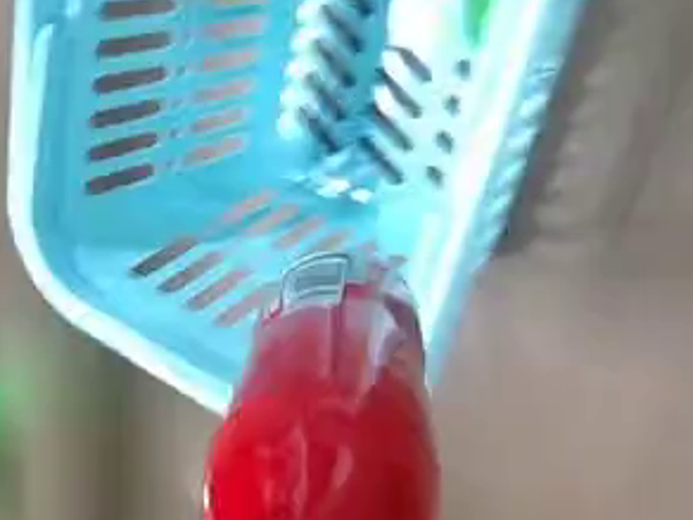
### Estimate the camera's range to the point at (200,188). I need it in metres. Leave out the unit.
0.547

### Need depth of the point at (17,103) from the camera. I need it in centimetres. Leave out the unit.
43.6

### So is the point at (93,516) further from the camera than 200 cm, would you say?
no

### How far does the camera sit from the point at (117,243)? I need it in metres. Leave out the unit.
0.495

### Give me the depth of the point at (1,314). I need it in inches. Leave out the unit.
31.9

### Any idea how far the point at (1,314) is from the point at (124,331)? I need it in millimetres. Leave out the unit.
405

